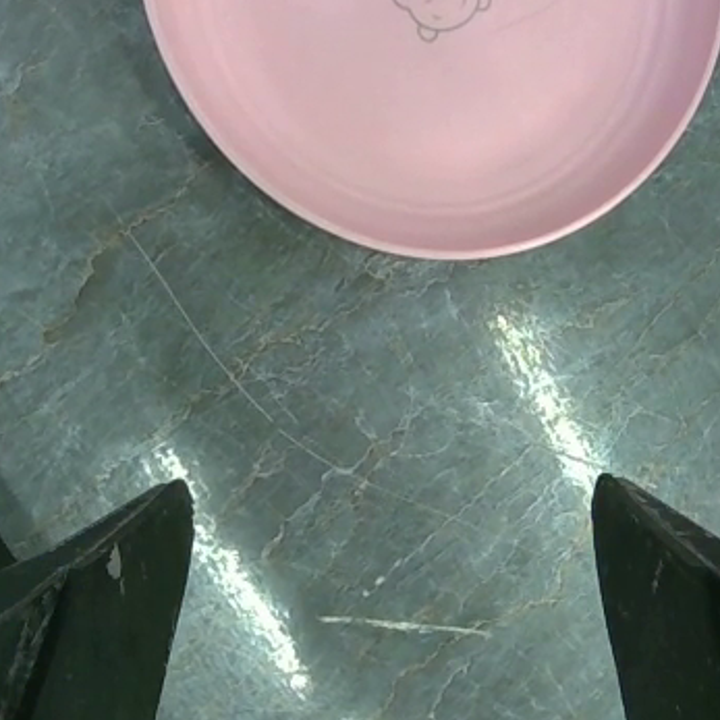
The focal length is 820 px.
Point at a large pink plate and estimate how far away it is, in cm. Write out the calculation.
Position in the image: (451, 77)
Endpoints: (173, 76), (708, 76)
Size in the image = 708 − 173 = 535 px
True size ≈ 18.1 cm
Depth = focal length × true size / size in the image = 820 × 18.1 / 535 = 27.7 cm
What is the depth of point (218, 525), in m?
0.298
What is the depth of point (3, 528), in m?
0.284
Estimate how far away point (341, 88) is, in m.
0.283
